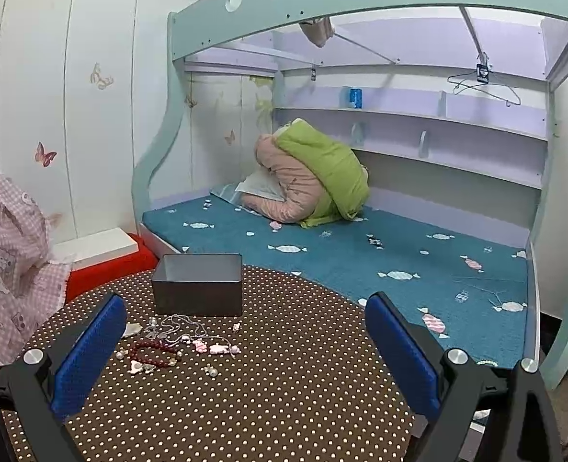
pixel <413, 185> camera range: 1.65m
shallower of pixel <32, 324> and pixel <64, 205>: pixel <32, 324>
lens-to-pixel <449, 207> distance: 1.53m
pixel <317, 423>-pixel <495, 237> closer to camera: pixel <317, 423>
